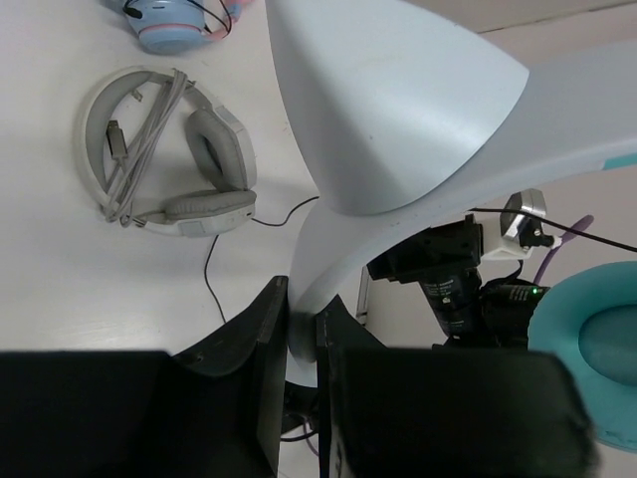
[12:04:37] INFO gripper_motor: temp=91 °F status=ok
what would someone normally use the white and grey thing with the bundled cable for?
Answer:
listening to audio
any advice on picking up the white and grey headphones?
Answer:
lift by the band, don't pull the cable
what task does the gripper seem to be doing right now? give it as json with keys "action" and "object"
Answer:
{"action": "gripping", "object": "white curved item with a teal part"}
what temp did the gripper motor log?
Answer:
the gripper motor logged a temperature of 91 °F.
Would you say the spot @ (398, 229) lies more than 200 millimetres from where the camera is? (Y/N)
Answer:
N
